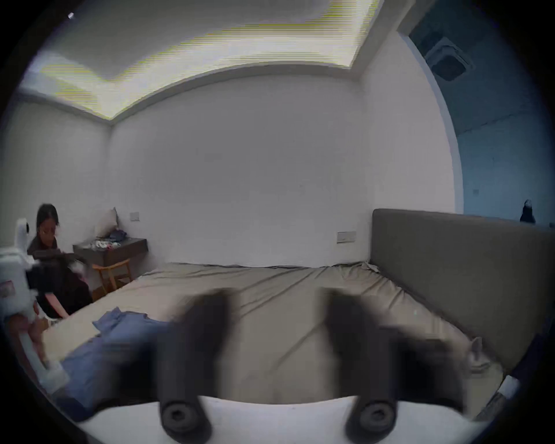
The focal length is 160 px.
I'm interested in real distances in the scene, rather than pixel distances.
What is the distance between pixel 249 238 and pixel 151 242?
1123 mm

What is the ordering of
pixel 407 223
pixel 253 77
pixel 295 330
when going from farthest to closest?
pixel 253 77 → pixel 407 223 → pixel 295 330

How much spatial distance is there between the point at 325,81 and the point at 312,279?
1866mm

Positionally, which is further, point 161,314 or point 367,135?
point 367,135

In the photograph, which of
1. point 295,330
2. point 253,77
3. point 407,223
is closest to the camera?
point 295,330

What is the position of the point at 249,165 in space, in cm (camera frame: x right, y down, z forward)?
(-23.3, -48.3, 133.0)

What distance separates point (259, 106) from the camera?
4.167 ft

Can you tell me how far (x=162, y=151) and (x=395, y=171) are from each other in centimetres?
212.6

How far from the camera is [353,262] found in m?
1.40

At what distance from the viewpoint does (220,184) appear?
4.435ft

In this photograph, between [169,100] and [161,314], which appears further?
[169,100]

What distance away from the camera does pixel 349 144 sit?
1.28 metres

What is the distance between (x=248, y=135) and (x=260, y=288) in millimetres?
1240

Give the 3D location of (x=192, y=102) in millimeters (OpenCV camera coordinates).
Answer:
(-889, -1254, 1264)

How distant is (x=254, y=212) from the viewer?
4.499ft

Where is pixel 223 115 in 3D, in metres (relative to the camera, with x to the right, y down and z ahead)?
(-0.501, -1.003, 1.283)

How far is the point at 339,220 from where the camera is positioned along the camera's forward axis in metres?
1.36

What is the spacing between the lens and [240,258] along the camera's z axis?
1.42 metres

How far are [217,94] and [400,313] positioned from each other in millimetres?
2234

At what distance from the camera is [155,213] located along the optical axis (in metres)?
1.40

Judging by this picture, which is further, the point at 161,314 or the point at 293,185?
the point at 293,185

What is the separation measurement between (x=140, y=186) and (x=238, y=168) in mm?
1172

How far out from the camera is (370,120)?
47.73 inches
